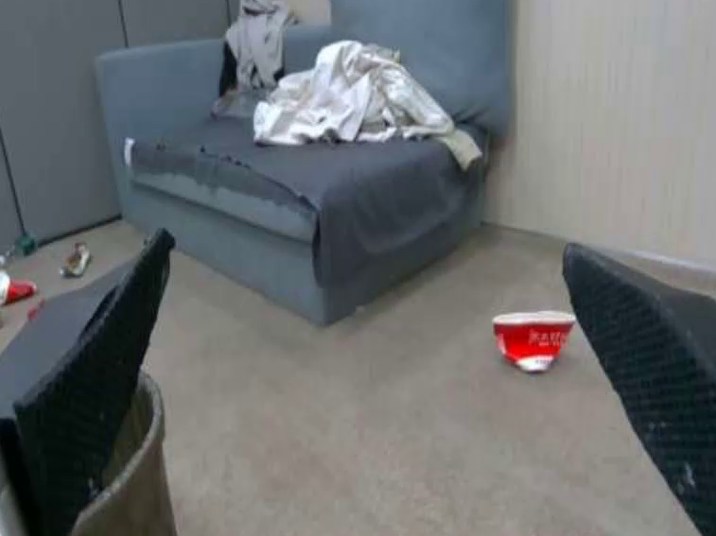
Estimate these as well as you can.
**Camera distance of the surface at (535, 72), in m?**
Depth: 1.354 m.

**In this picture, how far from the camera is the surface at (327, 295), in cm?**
About 107.3 cm.

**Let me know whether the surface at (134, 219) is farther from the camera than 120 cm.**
Yes

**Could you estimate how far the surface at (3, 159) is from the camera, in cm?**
Depth: 162.6 cm.

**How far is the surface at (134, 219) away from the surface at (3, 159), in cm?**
Looks like 48.3 cm.

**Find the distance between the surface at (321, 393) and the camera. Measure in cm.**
Around 90.5 cm.

